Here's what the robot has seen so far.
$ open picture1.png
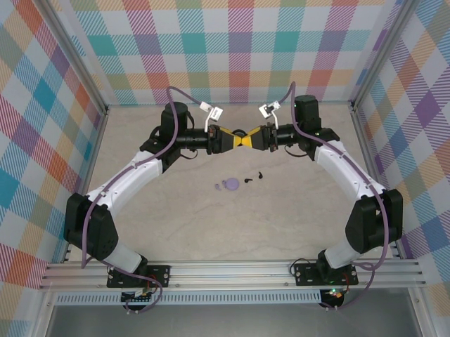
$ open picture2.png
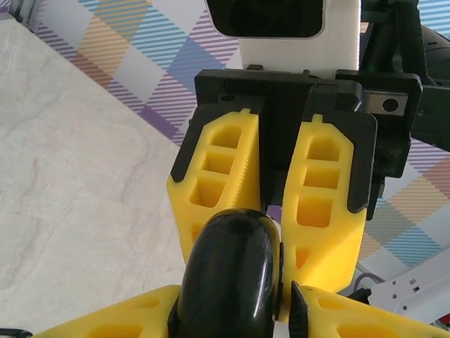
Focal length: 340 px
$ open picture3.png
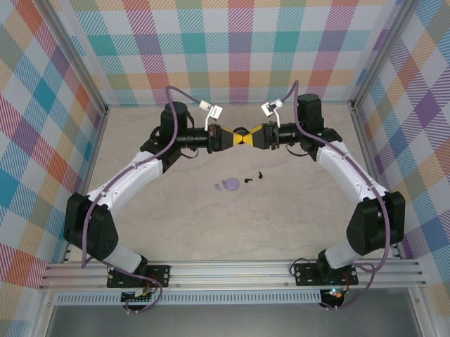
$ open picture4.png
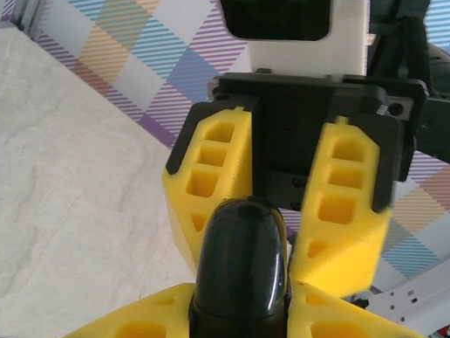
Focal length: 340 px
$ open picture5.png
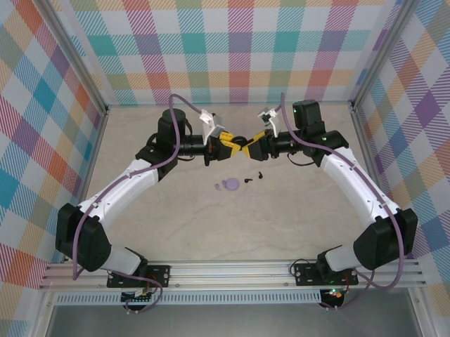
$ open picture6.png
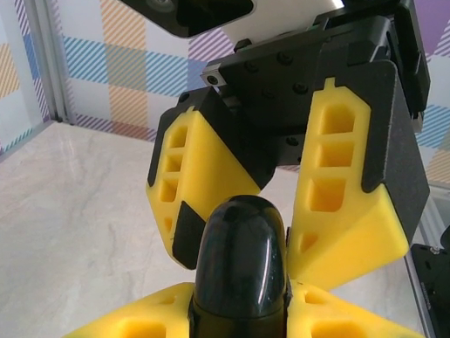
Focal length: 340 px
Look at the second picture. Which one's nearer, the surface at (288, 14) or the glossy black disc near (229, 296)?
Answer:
Going with the glossy black disc near (229, 296).
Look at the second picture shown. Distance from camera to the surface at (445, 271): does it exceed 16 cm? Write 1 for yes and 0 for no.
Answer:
1
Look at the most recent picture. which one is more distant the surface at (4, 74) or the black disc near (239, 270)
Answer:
The surface at (4, 74) is deeper.
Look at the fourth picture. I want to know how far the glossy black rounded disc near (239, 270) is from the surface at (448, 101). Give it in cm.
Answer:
Just about 19.0 cm.
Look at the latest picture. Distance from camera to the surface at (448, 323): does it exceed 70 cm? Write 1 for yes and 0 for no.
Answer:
0
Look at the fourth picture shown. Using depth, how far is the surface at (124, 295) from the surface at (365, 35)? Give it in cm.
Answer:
The distance is about 39.4 cm.
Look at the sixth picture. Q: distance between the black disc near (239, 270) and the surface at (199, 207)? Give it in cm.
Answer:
Around 7.5 cm.
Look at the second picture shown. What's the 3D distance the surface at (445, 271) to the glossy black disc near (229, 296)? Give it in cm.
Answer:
Straight line: 42.0 cm.
